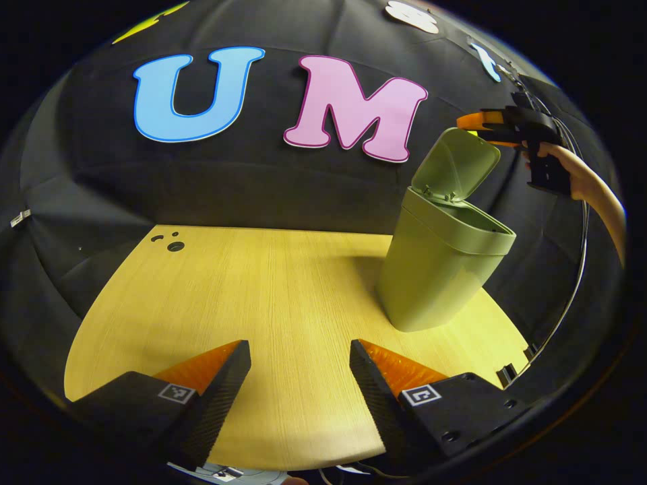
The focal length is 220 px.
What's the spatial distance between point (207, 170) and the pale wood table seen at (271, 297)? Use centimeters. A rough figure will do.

Roughly 39 cm.

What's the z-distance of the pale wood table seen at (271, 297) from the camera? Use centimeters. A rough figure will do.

Roughly 43 cm.

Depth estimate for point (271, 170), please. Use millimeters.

Roughly 506 mm.

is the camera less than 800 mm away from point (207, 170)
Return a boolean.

True

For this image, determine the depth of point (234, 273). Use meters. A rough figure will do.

Roughly 0.47 m.

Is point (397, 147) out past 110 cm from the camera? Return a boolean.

False

